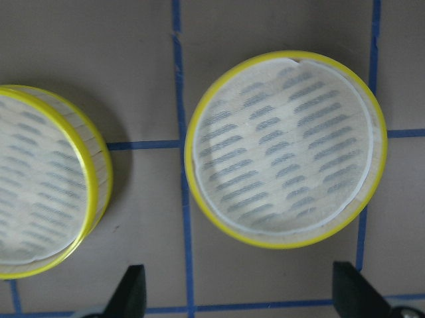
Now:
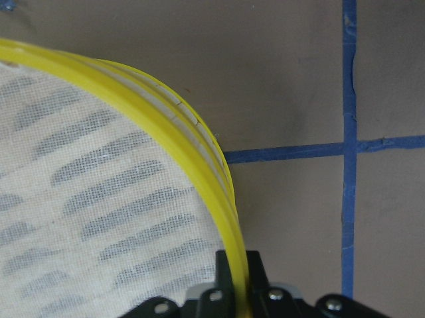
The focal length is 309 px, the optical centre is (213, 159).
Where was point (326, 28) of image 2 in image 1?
[164, 71]
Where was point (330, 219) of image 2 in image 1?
[174, 187]
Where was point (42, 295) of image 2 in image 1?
out of view
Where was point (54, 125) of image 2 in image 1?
out of view
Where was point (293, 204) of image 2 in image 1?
[151, 177]
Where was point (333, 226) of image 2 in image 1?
[176, 192]
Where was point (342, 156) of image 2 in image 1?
[179, 148]
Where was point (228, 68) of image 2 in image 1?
[107, 93]
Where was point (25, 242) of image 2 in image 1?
out of view
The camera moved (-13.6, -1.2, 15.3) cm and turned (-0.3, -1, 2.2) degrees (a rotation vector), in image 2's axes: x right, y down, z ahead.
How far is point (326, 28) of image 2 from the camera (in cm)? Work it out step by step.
Same point in image 1: (164, 71)
Lens distortion: small
With the camera's turn undone = (164, 71) rotated by (0.3, 1, -2.2) degrees = (166, 71)
Disparity in x = 166 - 326 = -160 px
Pixels from centre = 166 - 213 = -47 px
Depth = (focal length * move right - pixels from centre * move ahead) / disparity = (309 * (-13.6) - (-47) * 15.3) / (-160) = (-4202.4 - (-719.1)) / (-160) = -3483.3 / (-160) = 21.8 cm
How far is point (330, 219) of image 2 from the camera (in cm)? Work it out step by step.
Same point in image 1: (174, 187)
Lens distortion: small
With the camera's turn undone = (174, 187) rotated by (0.3, 1, -2.2) degrees = (181, 187)
Disparity in x = 181 - 330 = -149 px
Pixels from centre = 181 - 213 = -32 px
Depth = (focal length * move right - pixels from centre * move ahead) / disparity = (309 * (-13.6) - (-32) * 15.3) / (-149) = (-4202.4 - (-489.6)) / (-149) = -3712.8 / (-149) = 24.9 cm
